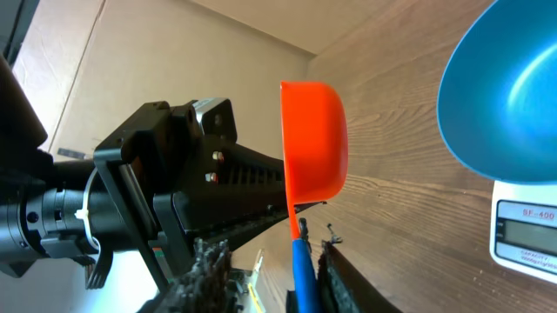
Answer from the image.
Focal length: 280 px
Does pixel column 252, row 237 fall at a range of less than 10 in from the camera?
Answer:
yep
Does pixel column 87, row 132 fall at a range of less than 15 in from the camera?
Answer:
nope
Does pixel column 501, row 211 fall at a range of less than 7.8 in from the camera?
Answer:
nope
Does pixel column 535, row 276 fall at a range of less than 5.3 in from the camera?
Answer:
nope
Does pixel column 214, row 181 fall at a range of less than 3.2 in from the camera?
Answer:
nope
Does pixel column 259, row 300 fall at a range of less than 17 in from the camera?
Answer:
nope
